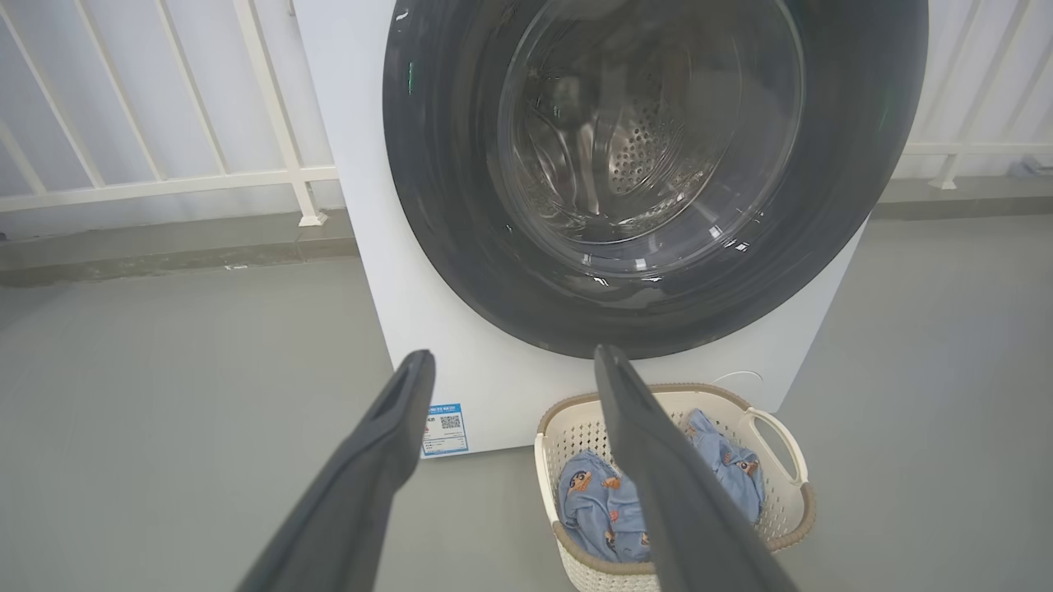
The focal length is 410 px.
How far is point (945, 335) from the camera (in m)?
0.84
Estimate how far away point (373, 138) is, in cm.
35.8
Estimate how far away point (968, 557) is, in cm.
47.0
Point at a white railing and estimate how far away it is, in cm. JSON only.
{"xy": [161, 182], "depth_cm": 95.2}
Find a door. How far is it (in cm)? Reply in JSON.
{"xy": [444, 206], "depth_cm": 37.8}
